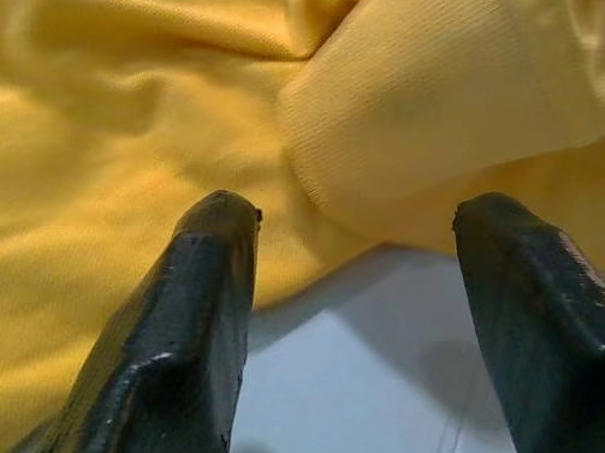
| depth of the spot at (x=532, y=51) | 9 cm |
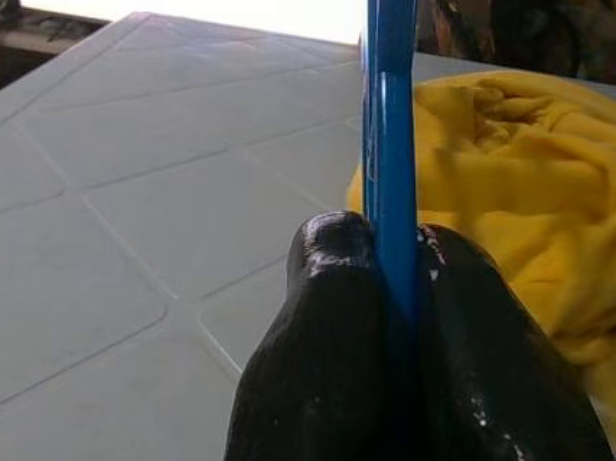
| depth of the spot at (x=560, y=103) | 33 cm |
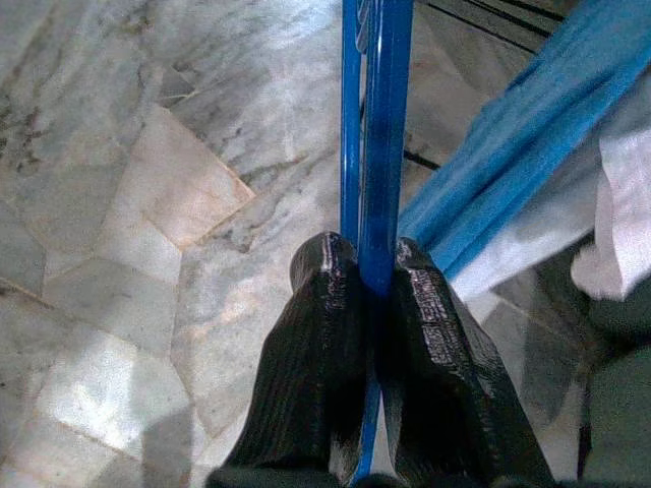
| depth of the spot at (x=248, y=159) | 95 cm |
